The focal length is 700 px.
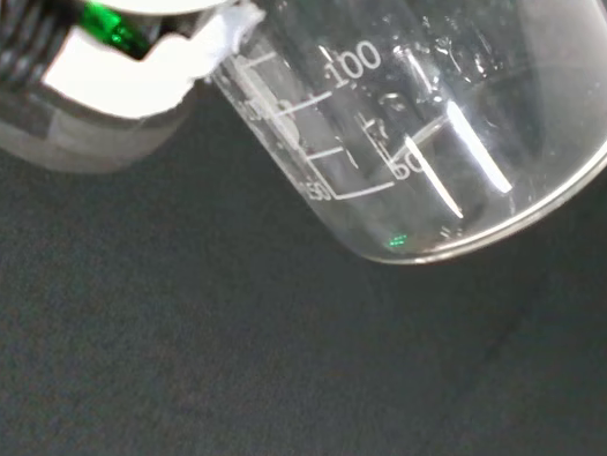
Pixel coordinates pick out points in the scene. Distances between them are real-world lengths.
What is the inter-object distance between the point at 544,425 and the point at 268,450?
0.15m

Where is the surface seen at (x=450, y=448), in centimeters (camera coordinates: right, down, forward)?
(7.4, 11.1, 35.7)

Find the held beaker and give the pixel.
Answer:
(439, 106)

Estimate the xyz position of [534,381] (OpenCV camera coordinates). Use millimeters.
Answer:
(120, 80, 367)

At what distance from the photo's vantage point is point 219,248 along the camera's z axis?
11.35 inches

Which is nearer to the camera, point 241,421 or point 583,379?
point 241,421

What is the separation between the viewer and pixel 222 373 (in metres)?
0.30

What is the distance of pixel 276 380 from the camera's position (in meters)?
0.31

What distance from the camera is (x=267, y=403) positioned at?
313mm

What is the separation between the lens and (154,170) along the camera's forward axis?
271mm

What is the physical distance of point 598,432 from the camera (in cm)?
39.2

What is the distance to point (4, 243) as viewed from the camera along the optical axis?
259mm

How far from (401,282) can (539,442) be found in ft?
0.43

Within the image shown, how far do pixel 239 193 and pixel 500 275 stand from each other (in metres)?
0.14

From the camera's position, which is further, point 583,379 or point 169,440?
point 583,379

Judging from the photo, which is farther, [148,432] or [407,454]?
[407,454]

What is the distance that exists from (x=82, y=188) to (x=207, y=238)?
0.05m

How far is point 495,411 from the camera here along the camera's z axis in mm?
362
